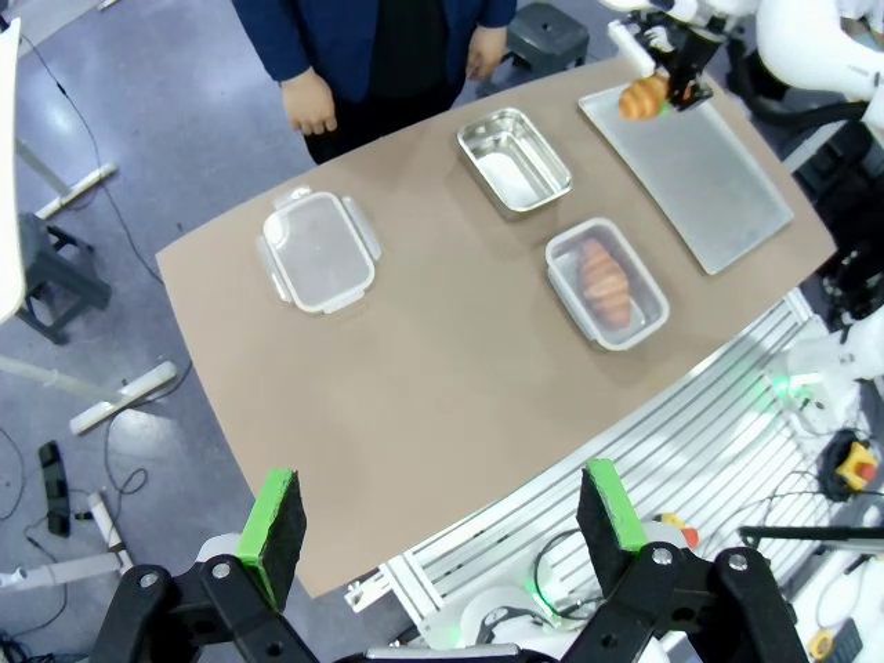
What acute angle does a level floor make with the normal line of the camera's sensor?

73 degrees

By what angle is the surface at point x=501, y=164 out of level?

1 degree

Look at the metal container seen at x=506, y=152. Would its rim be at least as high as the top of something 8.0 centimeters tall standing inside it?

nope

